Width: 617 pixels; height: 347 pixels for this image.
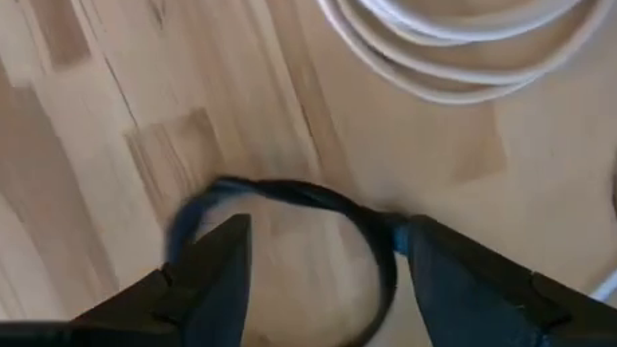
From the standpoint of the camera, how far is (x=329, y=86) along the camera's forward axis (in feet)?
0.69

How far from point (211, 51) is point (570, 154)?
0.607 feet

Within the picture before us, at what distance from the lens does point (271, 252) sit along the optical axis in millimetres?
224

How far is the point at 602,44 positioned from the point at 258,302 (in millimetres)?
213

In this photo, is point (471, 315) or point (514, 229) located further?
point (514, 229)

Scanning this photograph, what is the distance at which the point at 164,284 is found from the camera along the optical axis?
0.07 meters

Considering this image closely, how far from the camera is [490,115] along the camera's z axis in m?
0.22

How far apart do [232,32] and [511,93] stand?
139mm

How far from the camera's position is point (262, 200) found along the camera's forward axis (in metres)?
0.22

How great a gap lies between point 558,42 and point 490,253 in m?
0.17

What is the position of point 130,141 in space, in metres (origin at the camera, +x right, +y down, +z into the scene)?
(-0.088, -0.016, 0.212)

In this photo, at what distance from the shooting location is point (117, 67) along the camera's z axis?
206 millimetres

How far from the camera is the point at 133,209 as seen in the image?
0.22 metres

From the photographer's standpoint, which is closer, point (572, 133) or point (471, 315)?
point (471, 315)

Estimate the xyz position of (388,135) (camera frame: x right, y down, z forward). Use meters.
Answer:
(0.039, -0.019, 0.216)

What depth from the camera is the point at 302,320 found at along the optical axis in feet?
0.76

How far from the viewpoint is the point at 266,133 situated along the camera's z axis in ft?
0.70

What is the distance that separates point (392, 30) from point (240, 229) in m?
0.14

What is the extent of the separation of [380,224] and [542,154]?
88 millimetres

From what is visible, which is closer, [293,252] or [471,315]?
[471,315]

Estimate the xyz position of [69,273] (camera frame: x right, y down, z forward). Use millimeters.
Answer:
(-126, 53, 222)
